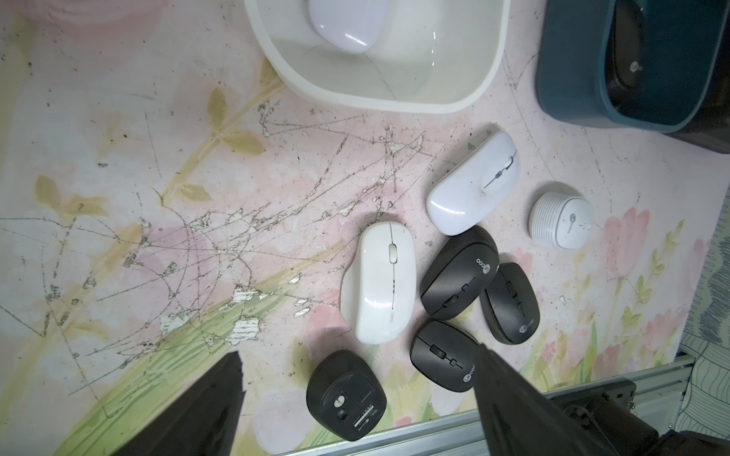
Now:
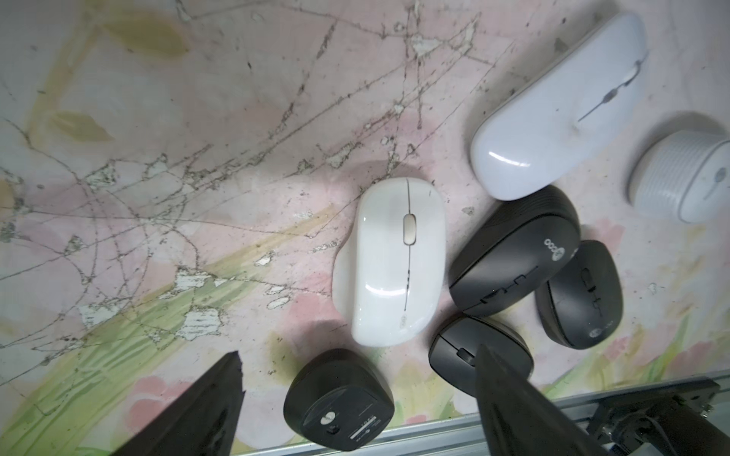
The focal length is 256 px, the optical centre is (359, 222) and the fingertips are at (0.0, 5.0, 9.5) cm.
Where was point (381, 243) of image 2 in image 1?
[375, 262]
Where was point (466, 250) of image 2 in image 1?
[430, 271]
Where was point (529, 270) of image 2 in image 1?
[470, 280]
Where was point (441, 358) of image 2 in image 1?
[419, 355]
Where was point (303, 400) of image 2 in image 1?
[319, 389]
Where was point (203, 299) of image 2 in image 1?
[249, 310]
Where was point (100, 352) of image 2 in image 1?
[166, 356]
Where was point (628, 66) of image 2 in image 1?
[506, 158]
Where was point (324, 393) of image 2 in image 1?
[336, 378]
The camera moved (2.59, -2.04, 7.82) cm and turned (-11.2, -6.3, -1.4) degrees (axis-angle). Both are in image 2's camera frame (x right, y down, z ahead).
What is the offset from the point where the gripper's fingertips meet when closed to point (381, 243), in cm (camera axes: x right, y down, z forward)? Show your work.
Match in image 1: (375, 262)
Lens distortion: small, but non-square pixels can throw off triangulation
Estimated depth ≈ 13.7 cm
Right of the camera = (x − centre x) × depth ÷ focal length = (381 − 359) × 13.7 ÷ 256 = 1.2 cm
Down from the camera = (y − centre y) × depth ÷ focal length = (243 − 222) × 13.7 ÷ 256 = 1.1 cm
Offset = (right, down, depth) − fingertips = (1.2, 1.1, 13.7) − (0.0, 5.0, 9.5) = (1.2, -3.9, 4.2) cm
Between the fingers? no
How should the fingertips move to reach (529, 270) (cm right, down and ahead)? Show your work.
Match in image 1: (470, 280)
Lens distortion: small
With the camera's turn undone = (470, 280) rotated by (11.2, 6.3, 1.4) degrees = (501, 234)
Parallax in y = 234 − 270 = -36 px
Pixels from centre = 234 − 222 = 12 px
Depth = (focal length × move down − pixels from centre × move ahead) ÷ parallax = (256 × (-2.04) − 12 × 7.82) ÷ (-36) = (-522.24 − 93.84) ÷ (-36) = -616.08 ÷ (-36) = 17.1 cm
Right of the camera ≈ 11.4 cm
Down from the camera ≈ 3.0 cm
Offset = (right, down, depth) − fingertips = (11.4, 3.0, 17.1) − (0.0, 5.0, 9.5) = (11.4, -2.0, 7.6) cm
Between the fingers? no
